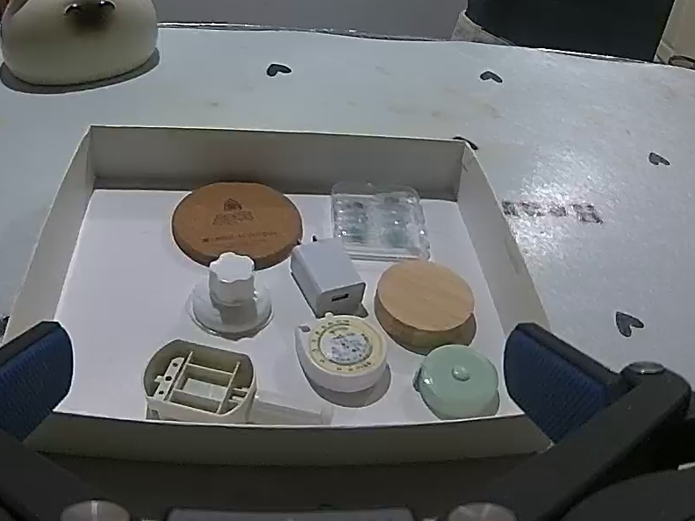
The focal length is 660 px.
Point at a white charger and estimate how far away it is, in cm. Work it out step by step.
Location: (327, 278)
Edges: (303, 295), (355, 267)
Apparent size = sqrt((355 - 303)**2 + (295 - 267)**2) = 59 px
True size ~ 4.0 cm
Depth = focal length * true size / apparent size = 660 * 4.0 / 59 = 44.7 cm
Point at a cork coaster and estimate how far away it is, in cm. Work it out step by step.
Location: (238, 225)
Edges: (171, 219), (302, 228)
Apparent size = sqrt((302 - 171)**2 + (228 - 219)**2) = 131 px
True size ~ 9.9 cm
Depth = focal length * true size / apparent size = 660 * 9.9 / 131 = 49.9 cm
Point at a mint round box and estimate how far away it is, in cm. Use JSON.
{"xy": [457, 381], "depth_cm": 37.7}
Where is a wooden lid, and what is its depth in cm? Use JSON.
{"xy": [424, 306], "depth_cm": 42.2}
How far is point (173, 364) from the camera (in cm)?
37.5
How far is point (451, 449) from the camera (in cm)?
32.6
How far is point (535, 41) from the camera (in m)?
0.980
